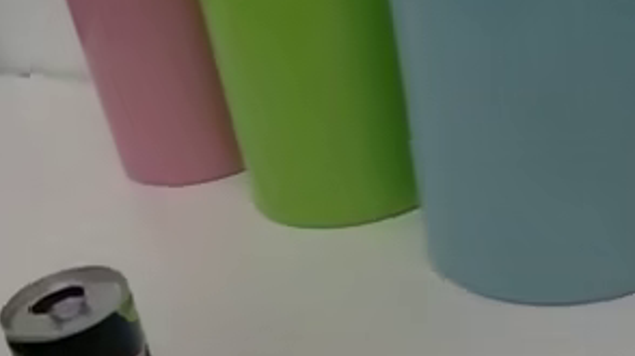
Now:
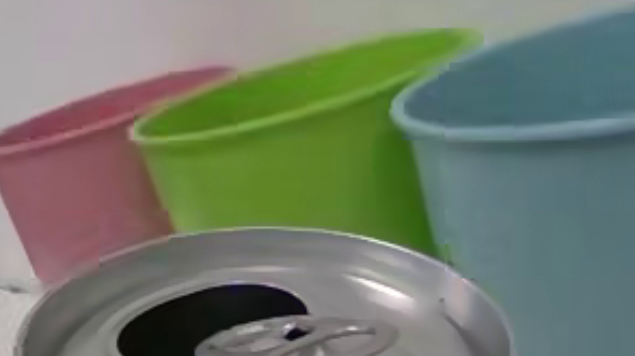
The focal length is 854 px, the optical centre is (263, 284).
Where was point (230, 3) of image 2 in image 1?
out of view
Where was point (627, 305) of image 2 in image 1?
out of view
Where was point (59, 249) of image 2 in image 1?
out of view
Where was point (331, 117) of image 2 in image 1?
out of view
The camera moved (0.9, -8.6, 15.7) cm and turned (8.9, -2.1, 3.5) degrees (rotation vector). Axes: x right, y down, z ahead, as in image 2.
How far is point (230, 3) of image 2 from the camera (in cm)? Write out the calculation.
Match in image 1: out of view, so can't triangulate
Depth ~ 56.7 cm
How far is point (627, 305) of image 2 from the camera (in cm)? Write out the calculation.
Match in image 1: out of view, so can't triangulate
Depth ~ 21.9 cm
